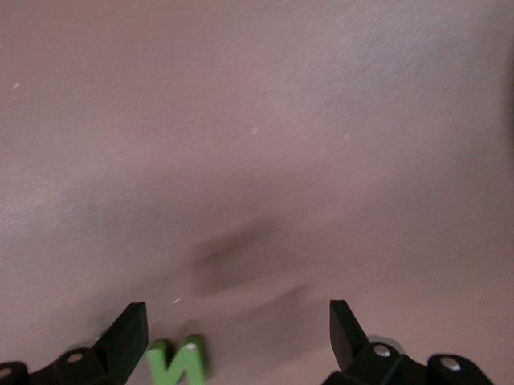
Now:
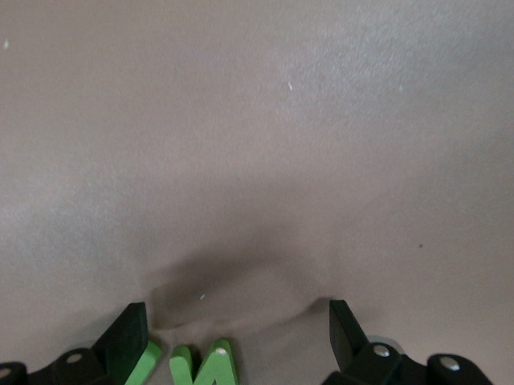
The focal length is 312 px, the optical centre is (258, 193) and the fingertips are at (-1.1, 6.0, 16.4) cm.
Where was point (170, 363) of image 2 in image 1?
[147, 355]
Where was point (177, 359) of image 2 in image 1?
[154, 351]
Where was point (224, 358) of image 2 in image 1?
[194, 351]
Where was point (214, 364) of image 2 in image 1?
[185, 357]
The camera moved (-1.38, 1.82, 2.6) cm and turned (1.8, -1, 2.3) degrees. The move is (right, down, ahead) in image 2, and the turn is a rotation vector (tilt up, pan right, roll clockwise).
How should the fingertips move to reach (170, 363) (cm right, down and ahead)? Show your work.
Match in image 1: (147, 355)
Lens distortion: small
Corrected for the turn = (147, 355) rotated by (-1.8, 1, -2.3) degrees = (158, 371)
Parallax in x = 158 - 170 = -12 px
Pixels from centre = 158 - 258 = -100 px
Depth = (focal length × move right - pixels from centre × move ahead) / parallax = (312 × (-1.38) - (-100) × 2.6) / (-12) = (-430.56 - (-260)) / (-12) = -170.56 / (-12) = 14.2 cm
Right of the camera = (x - centre x) × depth / focal length = (170 - 258) × 14.2 / 312 = -4.0 cm
Down from the camera = (y - centre y) × depth / focal length = (363 - 193) × 14.2 / 312 = 7.7 cm
From the fingertips = (right, down, depth) - fingertips = (-4.0, 7.7, 14.2) - (-1.1, 6.0, 16.4) = (-2.9, 1.7, -2.2) cm
Between the fingers? maybe
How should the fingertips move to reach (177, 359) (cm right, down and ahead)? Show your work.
Match in image 1: (154, 351)
Lens distortion: small
Corrected for the turn = (154, 351) rotated by (-1.8, 1, -2.3) degrees = (165, 367)
Parallax in x = 165 - 177 = -12 px
Pixels from centre = 165 - 258 = -93 px
Depth = (focal length × move right - pixels from centre × move ahead) / parallax = (312 × (-1.38) - (-93) × 2.6) / (-12) = (-430.56 - (-241.8)) / (-12) = -188.76 / (-12) = 15.7 cm
Right of the camera = (x - centre x) × depth / focal length = (177 - 258) × 15.7 / 312 = -4.1 cm
Down from the camera = (y - centre y) × depth / focal length = (359 - 193) × 15.7 / 312 = 8.4 cm
From the fingertips = (right, down, depth) - fingertips = (-4.1, 8.4, 15.7) - (-1.1, 6.0, 16.4) = (-3.0, 2.4, -0.7) cm
Between the fingers? no
